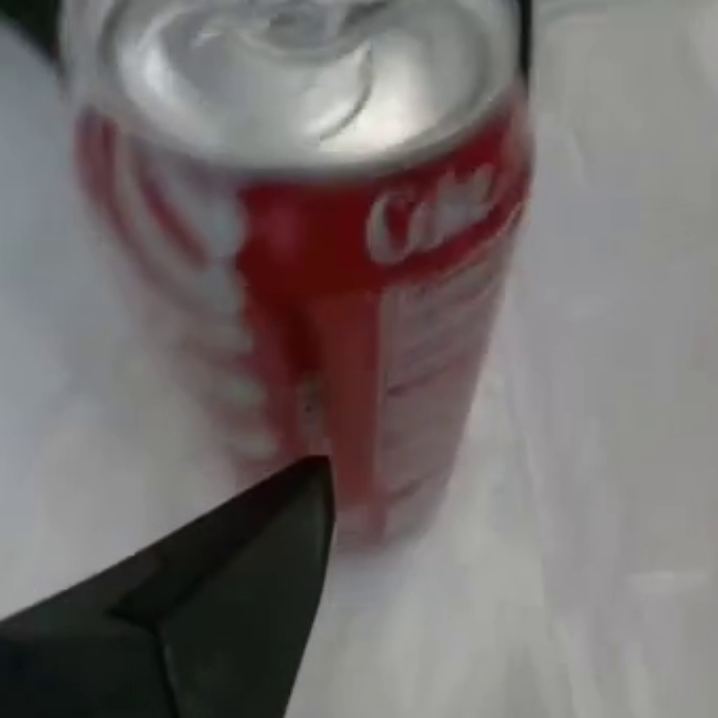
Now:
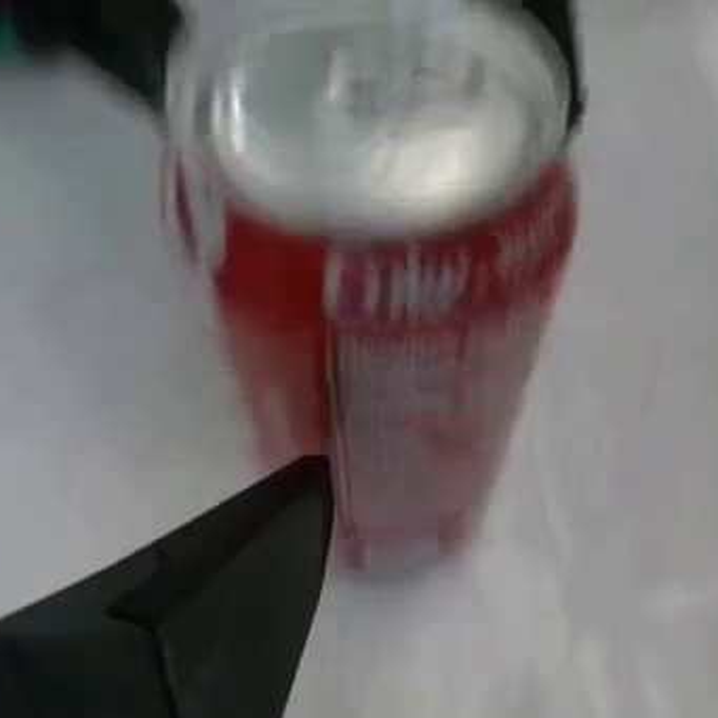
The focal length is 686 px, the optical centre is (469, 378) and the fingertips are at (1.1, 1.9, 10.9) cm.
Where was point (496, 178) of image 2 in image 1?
[439, 118]
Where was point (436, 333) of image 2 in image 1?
[382, 285]
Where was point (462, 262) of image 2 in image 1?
[407, 208]
